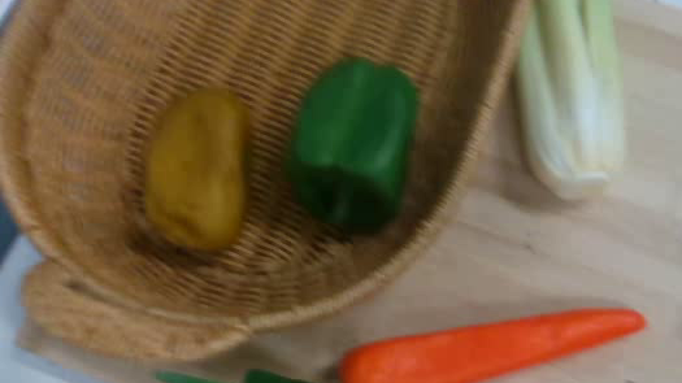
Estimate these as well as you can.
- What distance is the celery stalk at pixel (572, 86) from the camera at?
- Approximately 17.7 in.
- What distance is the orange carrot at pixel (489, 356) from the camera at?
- Approximately 16.8 in.
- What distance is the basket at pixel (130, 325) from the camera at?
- Approximately 13.9 in.
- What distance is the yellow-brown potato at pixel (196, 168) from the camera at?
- Approximately 16.8 in.
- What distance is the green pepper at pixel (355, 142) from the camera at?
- Approximately 16.2 in.
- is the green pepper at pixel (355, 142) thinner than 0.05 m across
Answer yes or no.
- No.
